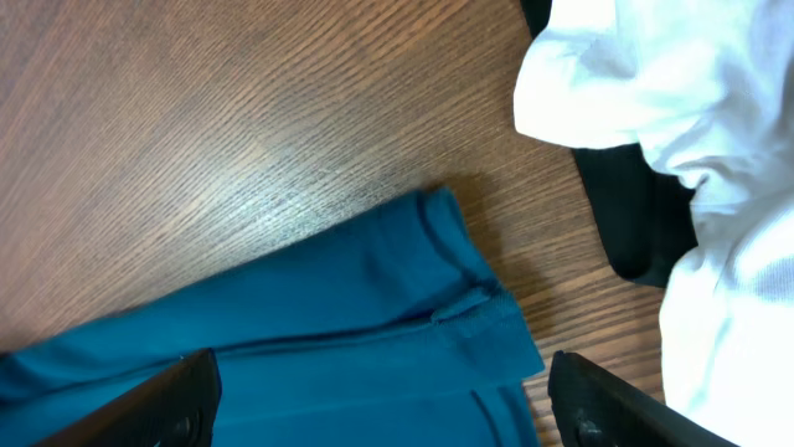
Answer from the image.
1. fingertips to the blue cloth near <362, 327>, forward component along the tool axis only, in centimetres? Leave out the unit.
10.0
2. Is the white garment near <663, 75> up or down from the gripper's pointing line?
up
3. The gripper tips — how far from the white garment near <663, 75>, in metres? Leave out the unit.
0.105
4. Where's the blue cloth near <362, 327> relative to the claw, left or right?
left
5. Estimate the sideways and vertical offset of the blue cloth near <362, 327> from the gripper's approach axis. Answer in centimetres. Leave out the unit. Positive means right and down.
(-1.7, 6.8)
